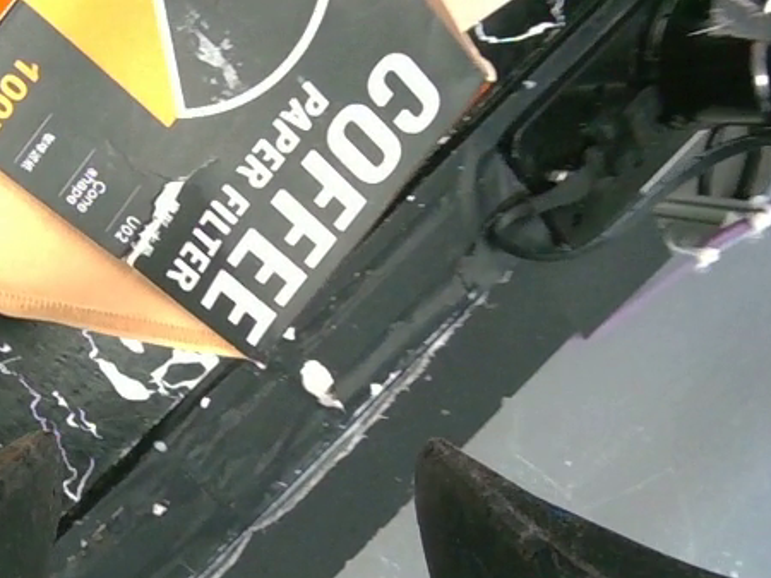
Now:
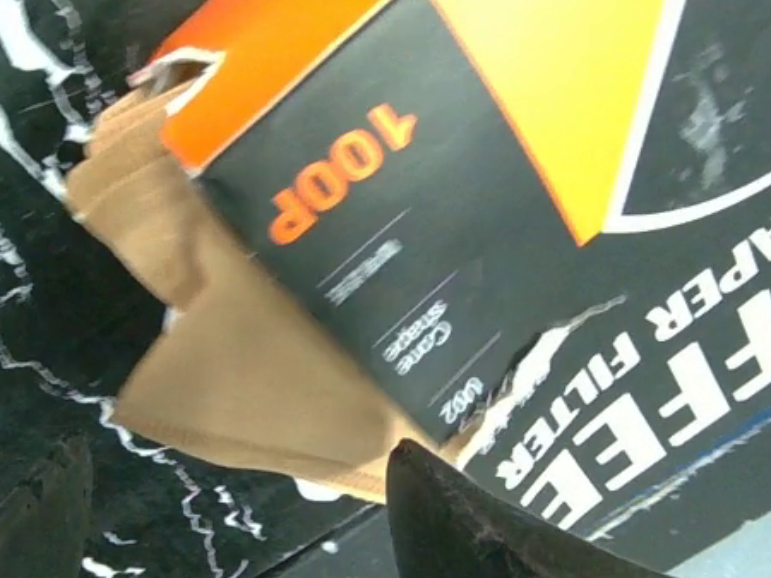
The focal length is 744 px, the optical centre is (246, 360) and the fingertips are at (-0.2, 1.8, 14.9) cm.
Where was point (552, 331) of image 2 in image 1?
[172, 182]
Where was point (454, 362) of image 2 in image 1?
[115, 205]
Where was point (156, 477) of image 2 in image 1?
[6, 386]
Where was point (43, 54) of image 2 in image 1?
out of view
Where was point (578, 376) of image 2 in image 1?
[206, 213]
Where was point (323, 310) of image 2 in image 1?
[21, 176]
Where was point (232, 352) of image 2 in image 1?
out of view
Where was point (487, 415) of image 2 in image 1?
[143, 233]
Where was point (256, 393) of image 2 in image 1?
[7, 246]
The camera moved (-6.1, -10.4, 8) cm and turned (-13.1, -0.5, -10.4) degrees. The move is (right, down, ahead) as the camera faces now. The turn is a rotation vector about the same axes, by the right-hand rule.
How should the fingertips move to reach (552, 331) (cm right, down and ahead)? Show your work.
Same point in image 1: (172, 182)
Lens distortion: small
With the camera's turn undone = (172, 182) rotated by (13.1, 0.5, 10.4) degrees = (225, -22)
Shift in y = -22 - 331 = -353 px
Pixels from centre = -22 - 360 = -382 px
Depth = (focal length × move down - pixels from centre × move ahead) / shift = (744 × (-10.4) - (-382) × 8) / (-353) = (-7737.6 - (-3056)) / (-353) = -4681.6 / (-353) = 13.3 cm
Right of the camera = (x - centre x) × depth / focal length = (552 - 246) × 13.3 / 744 = 5.5 cm
Down from the camera = (y - centre y) × depth / focal length = (331 - 360) × 13.3 / 744 = -0.5 cm
Offset = (right, down, depth) - fingertips = (5.5, -0.5, 13.3) - (-0.2, 1.8, 14.9) = (5.7, -2.3, -1.6) cm
Would the fingertips close on that exact spot? no
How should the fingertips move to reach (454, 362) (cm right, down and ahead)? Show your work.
Same point in image 1: (115, 205)
Lens distortion: small
With the camera's turn undone = (115, 205) rotated by (13.1, 0.5, 10.4) degrees = (160, -7)
Shift in y = -7 - 362 = -369 px
Pixels from centre = -7 - 360 = -367 px
Depth = (focal length × move down - pixels from centre × move ahead) / shift = (744 × (-10.4) - (-367) × 8) / (-369) = (-7737.6 - (-2936)) / (-369) = -4801.6 / (-369) = 13.0 cm
Right of the camera = (x - centre x) × depth / focal length = (454 - 246) × 13.0 / 744 = 3.6 cm
Down from the camera = (y - centre y) × depth / focal length = (362 - 360) × 13.0 / 744 = 0.0 cm
Offset = (right, down, depth) - fingertips = (3.6, 0.0, 13.0) - (-0.2, 1.8, 14.9) = (3.8, -1.8, -1.9) cm
Would the fingertips close on that exact spot? no
